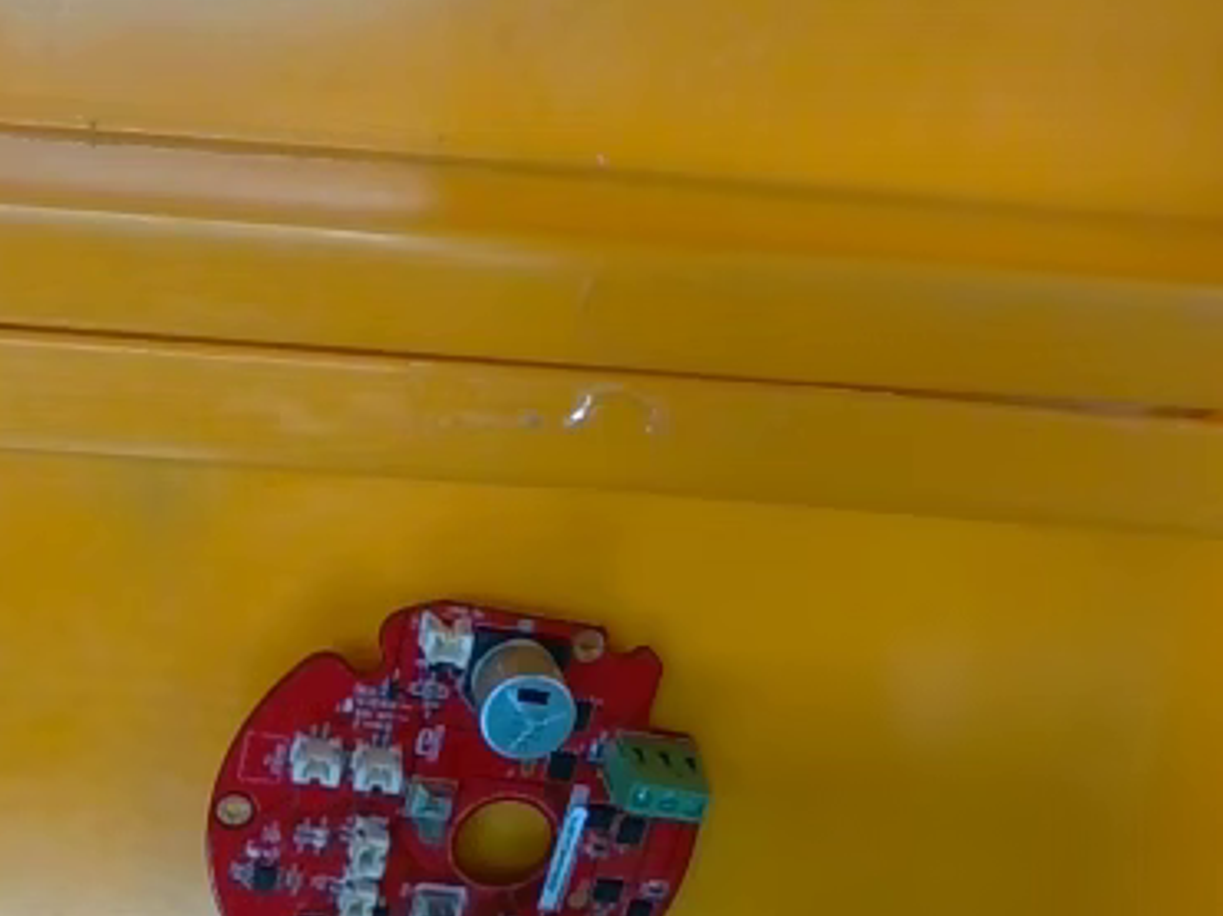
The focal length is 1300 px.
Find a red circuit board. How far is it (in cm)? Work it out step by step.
Location: (278, 861)
Edges: (208, 865), (606, 786)
Apparent size = √((606 - 208)² + (865 - 786)²) = 406 px
Real size ≈ 7.4 cm
Distance from the camera = focal length · real size / apparent size = 1300 · 7.4 / 406 = 23.7 cm
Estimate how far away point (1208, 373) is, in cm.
15.8
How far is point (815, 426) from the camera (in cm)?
16.1
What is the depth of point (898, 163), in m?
0.21
